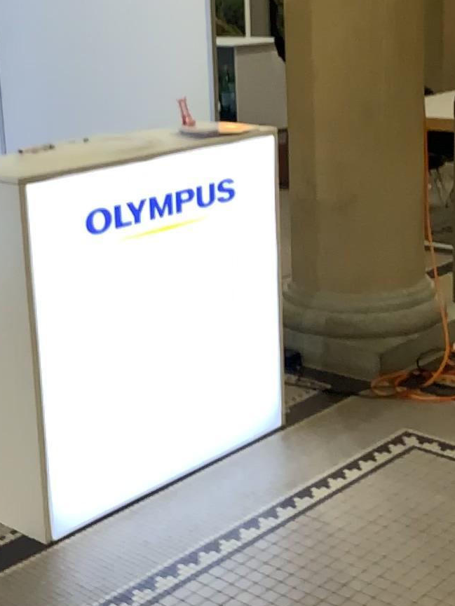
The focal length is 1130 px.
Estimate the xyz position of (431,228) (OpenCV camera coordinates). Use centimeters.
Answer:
(80, -29, 440)

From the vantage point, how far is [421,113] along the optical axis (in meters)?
4.30

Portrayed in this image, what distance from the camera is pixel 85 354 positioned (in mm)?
3121

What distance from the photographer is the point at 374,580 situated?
2.86 meters

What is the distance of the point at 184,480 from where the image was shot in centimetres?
346

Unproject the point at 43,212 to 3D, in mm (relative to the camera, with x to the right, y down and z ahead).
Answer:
(-483, -237, 2932)

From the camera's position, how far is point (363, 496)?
10.8 feet

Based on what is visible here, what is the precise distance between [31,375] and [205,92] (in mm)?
1445

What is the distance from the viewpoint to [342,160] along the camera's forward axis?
14.0ft

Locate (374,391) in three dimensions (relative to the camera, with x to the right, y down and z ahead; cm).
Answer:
(54, 32, 417)

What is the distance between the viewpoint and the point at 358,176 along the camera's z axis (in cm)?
427

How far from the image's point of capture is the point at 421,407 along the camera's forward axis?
3.99 metres

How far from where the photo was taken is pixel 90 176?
3.03 metres
